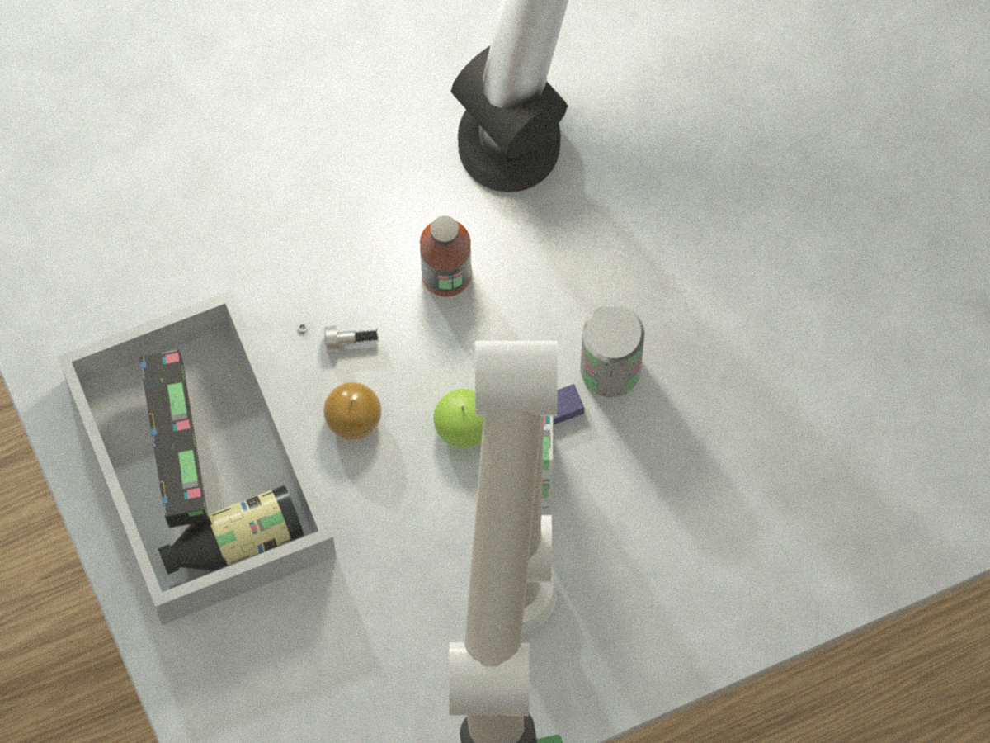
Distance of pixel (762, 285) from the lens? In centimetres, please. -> 393 centimeters
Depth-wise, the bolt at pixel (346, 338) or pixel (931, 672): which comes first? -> the bolt at pixel (346, 338)
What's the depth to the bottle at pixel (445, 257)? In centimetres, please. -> 383 centimeters
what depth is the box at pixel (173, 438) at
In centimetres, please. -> 379 centimeters
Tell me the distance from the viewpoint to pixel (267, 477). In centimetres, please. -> 386 centimeters
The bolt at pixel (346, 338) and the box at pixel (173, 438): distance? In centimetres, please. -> 23 centimeters
